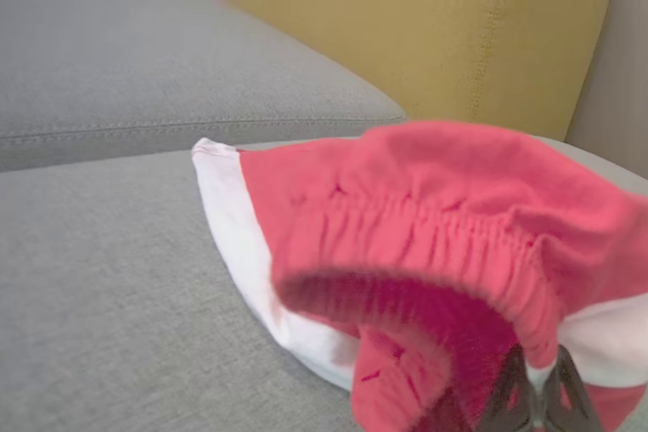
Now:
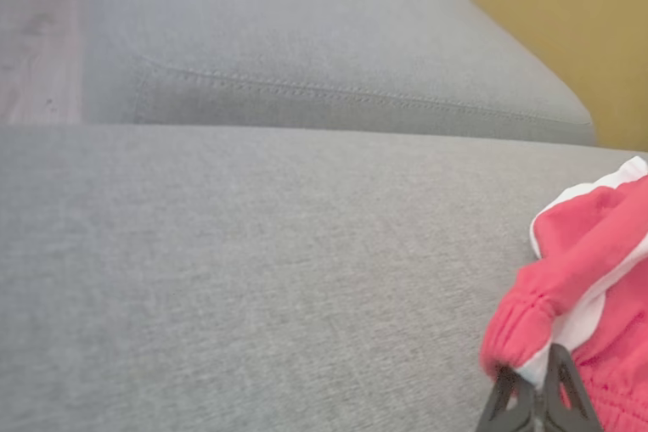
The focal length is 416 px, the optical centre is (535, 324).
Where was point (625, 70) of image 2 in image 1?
[427, 59]
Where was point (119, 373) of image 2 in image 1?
out of view
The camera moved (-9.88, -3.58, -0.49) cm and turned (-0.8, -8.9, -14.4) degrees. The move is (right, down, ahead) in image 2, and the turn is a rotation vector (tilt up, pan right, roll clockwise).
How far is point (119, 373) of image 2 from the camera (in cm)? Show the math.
Same point in image 1: out of view, so can't triangulate
Depth by eye ≈ 10.5 cm
